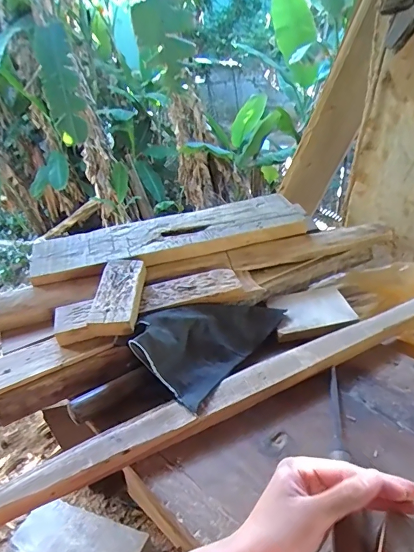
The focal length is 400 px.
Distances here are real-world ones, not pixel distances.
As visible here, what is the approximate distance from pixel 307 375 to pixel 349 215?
1.324ft

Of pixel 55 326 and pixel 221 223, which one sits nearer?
pixel 55 326

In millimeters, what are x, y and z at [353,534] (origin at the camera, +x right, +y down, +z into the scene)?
(132, 233, 362)

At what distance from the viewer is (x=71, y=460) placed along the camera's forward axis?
43.6 cm

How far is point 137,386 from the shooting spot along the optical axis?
1.715ft

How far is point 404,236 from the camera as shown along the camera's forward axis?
2.366ft

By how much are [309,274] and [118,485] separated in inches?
38.83

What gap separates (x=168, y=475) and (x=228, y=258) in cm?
34.0

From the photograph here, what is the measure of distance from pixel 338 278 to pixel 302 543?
53.6 centimetres

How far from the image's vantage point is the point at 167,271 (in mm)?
637

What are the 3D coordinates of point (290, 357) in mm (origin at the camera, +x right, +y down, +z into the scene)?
(109, 107, 526)

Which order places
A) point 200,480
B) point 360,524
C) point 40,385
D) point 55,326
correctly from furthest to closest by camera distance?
point 55,326, point 40,385, point 200,480, point 360,524

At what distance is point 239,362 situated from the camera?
54.6cm

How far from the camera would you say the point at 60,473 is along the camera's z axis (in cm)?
42.6

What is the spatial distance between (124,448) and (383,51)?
66.5 centimetres

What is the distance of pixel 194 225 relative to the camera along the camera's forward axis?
27.61 inches

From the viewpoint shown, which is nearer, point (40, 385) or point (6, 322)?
point (40, 385)

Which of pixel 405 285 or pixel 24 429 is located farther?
pixel 24 429

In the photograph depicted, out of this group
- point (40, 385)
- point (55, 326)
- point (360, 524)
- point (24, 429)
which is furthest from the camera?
point (24, 429)

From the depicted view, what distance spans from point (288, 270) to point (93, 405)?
36.3 cm

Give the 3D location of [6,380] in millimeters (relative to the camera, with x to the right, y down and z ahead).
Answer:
(-261, 137, 525)

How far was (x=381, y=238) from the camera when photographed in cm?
68.6

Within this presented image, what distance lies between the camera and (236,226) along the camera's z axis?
0.683m
